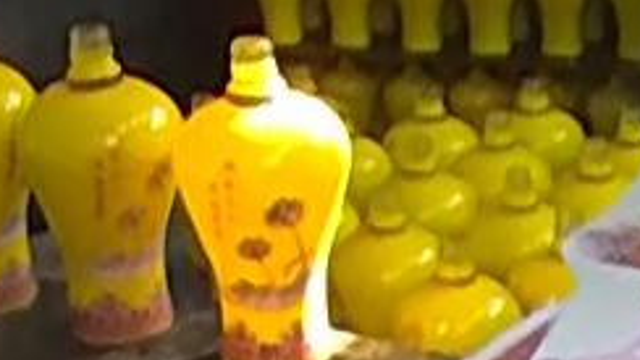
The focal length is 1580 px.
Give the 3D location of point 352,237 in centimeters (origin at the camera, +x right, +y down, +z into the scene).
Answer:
(2.7, 4.8, 130.1)

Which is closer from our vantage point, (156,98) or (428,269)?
(156,98)

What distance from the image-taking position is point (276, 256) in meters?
0.924

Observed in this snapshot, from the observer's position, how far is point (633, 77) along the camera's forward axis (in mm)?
1768

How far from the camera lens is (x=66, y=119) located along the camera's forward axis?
0.963 metres

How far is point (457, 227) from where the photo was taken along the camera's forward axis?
1299mm

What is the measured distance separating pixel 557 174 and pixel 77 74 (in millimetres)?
587

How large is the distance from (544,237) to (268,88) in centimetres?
43.0

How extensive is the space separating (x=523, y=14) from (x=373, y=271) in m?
0.749

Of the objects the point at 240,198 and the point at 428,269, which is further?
the point at 428,269

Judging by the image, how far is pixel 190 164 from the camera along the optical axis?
0.921 m

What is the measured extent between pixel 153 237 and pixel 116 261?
0.030 m

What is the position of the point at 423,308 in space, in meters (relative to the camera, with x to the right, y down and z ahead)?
(0.083, 0.103, 1.262)

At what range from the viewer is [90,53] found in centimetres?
93.0

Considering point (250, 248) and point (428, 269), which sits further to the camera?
point (428, 269)

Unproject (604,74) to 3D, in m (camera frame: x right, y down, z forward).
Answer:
(0.334, -0.123, 1.862)

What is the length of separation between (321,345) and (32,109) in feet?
0.790

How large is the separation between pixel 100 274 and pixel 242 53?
0.212 m

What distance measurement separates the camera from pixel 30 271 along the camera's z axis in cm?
106.1

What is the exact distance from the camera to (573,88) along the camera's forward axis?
197.1 cm

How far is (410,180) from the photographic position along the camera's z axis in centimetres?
137.7
